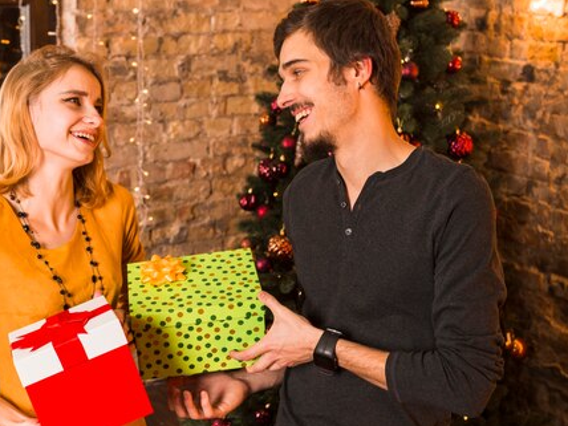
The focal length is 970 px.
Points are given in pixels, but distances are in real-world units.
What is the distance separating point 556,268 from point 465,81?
2.82 feet

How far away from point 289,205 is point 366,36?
428 mm

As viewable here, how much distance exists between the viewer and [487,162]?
443 cm

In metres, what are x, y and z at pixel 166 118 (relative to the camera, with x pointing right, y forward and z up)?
(-0.58, 4.79, 0.47)

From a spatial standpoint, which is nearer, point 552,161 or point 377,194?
point 377,194

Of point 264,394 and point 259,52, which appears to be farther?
point 259,52

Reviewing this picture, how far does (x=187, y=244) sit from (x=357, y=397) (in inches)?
121

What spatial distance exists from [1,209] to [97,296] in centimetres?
33

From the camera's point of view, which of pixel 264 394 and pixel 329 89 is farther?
pixel 264 394

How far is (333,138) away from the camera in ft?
6.71

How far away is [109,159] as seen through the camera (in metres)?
4.67

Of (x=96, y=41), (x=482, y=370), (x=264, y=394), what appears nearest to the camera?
(x=482, y=370)

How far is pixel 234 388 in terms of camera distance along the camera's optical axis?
225 cm

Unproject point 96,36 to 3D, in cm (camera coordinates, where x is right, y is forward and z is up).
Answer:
(-89, 453, 83)

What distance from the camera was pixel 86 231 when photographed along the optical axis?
2.40 meters

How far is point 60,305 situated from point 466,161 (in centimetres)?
222

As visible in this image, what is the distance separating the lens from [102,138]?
2.44 meters

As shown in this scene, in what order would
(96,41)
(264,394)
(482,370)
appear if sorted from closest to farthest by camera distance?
1. (482,370)
2. (264,394)
3. (96,41)

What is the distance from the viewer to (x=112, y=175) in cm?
468

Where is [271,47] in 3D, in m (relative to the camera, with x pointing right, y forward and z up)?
(-0.06, 4.95, 0.85)

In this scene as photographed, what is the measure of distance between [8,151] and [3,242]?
0.75 ft

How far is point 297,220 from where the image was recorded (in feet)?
7.07

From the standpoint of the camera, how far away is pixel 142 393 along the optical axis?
6.70 feet
